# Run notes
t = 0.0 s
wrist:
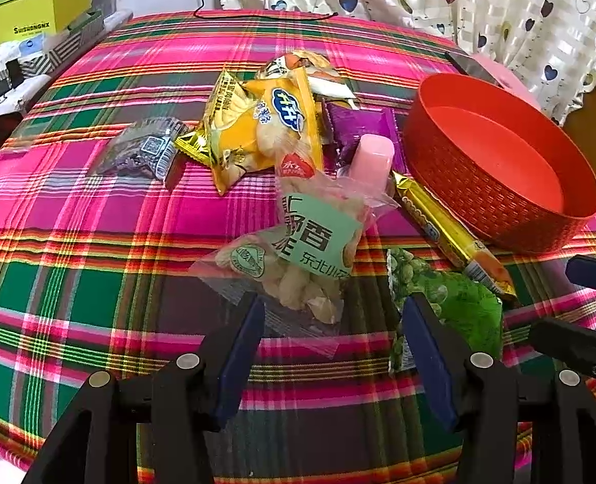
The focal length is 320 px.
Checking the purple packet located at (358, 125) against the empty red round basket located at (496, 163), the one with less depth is the purple packet.
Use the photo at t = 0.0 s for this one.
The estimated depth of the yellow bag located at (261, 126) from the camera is 7.9in.
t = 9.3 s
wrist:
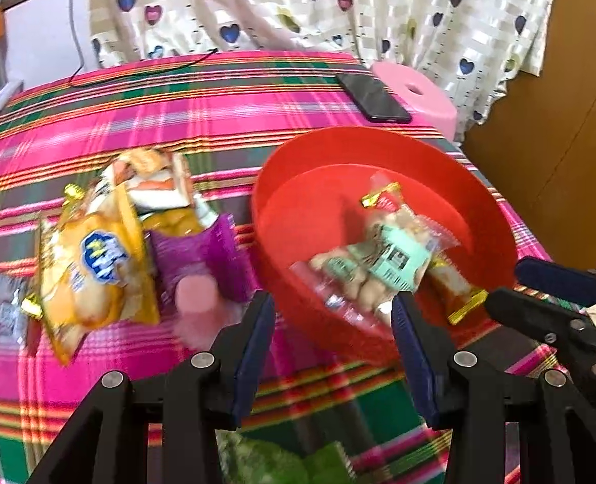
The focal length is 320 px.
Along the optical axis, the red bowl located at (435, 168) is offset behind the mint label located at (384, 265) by 4.2in.
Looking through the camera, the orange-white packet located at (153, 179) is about 9.0in away.
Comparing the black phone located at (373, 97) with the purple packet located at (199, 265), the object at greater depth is the black phone.
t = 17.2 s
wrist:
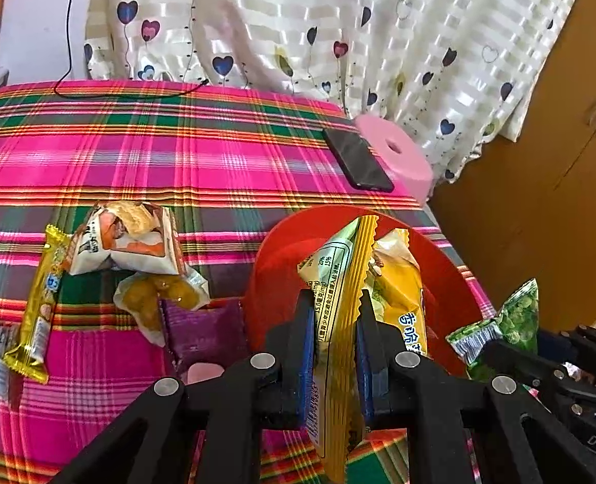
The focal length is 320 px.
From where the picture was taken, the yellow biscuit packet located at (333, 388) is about 3.9in away.
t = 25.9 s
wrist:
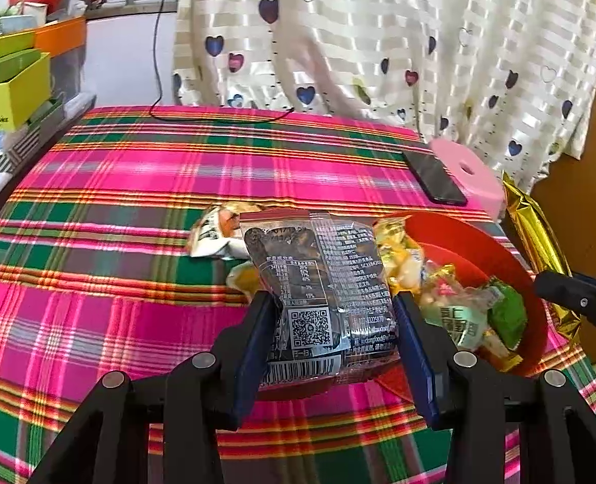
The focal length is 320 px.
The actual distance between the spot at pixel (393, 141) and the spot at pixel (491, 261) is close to 15.0in.
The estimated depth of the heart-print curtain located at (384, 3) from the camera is 21.3in.
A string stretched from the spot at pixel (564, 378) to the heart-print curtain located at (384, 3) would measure 30.0in.
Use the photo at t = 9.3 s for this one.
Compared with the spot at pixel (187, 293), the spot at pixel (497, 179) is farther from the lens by 30.0in.
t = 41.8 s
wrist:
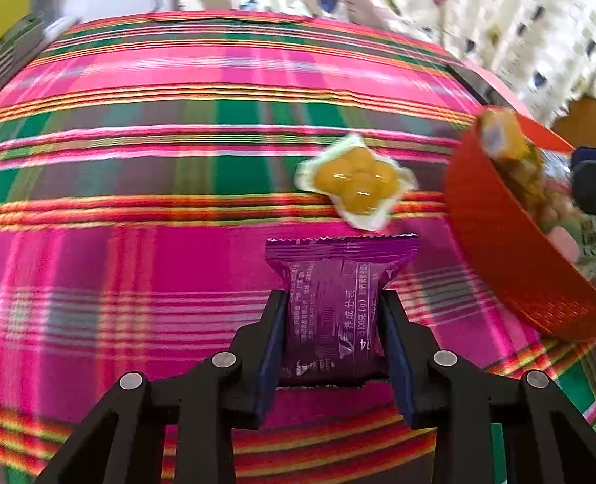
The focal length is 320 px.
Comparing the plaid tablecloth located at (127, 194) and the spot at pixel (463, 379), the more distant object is the plaid tablecloth located at (127, 194).
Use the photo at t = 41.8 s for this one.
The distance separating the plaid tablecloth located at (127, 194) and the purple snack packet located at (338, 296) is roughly 5.6in.
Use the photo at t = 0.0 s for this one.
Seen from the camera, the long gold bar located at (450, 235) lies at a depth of 7.4in.
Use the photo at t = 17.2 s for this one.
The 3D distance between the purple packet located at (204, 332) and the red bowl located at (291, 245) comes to 5.2in.
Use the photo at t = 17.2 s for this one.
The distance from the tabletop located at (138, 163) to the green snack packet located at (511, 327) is 15.7in.
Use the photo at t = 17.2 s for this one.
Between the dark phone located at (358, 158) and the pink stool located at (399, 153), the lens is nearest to the dark phone.
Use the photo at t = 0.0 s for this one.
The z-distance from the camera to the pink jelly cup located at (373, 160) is 8.1in.
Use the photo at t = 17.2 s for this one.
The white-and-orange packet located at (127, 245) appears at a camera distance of 8.3in.
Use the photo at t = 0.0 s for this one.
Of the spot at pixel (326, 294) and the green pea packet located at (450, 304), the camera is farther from the spot at pixel (326, 294).
